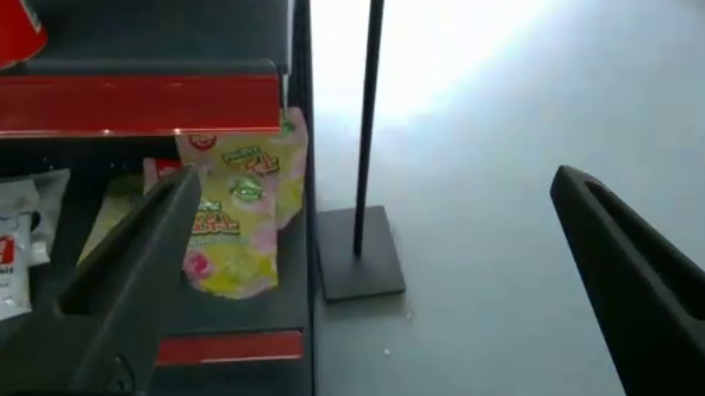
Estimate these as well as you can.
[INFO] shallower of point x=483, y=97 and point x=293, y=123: point x=293, y=123
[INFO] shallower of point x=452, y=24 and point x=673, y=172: point x=673, y=172
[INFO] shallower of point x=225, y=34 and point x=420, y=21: point x=225, y=34
